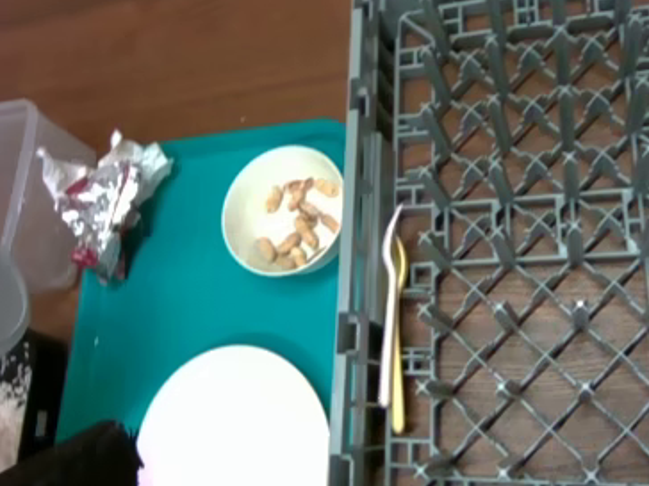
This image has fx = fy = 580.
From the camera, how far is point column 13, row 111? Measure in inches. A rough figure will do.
25 inches.

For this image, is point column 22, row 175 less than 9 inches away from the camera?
No.

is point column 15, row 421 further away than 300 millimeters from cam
Yes.

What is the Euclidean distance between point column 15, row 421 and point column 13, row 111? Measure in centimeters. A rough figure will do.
31 centimeters.

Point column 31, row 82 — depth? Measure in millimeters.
791 millimeters.

